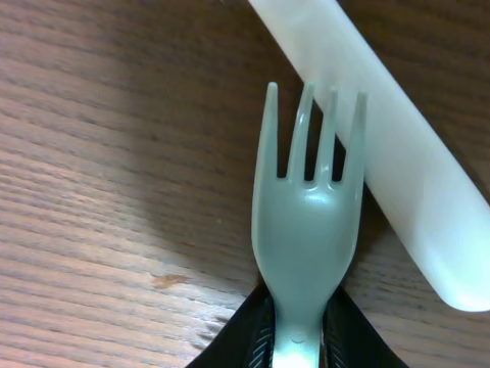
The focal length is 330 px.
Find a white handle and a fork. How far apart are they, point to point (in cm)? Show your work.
White handle: at (448, 228), depth ~ 8.0 cm
Fork: at (305, 211), depth ~ 7.7 cm
Gap across the image ~ 3.5 cm
Depth gap = 8.0 - 7.7 = 0.3 cm
Distance = sqrt(gap across the image**2 + depth gap**2) = sqrt(3.5**2 + 0.3**2) = 3.5 cm
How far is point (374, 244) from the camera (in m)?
0.088
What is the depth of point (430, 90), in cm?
7.2
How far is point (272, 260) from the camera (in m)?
0.082
